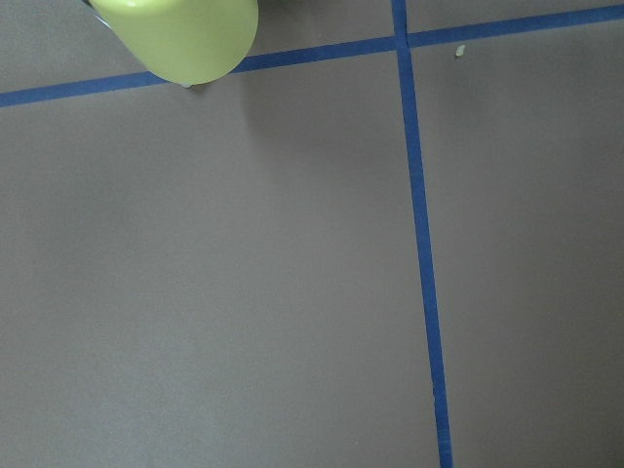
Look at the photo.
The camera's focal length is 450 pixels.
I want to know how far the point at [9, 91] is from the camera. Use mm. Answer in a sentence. In camera coordinates, the point at [9, 91] has a depth of 337 millimeters.
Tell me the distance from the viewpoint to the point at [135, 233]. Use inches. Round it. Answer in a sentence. Along the camera's viewing axis, the point at [135, 233] is 14 inches out.
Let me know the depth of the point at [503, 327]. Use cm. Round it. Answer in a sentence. The range from the camera to the point at [503, 327] is 34 centimeters.
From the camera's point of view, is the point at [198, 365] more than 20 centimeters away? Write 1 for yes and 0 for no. 1
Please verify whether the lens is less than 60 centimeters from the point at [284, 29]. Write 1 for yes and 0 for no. 1
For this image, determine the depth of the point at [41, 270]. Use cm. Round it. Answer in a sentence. The point at [41, 270] is at a depth of 35 centimeters.
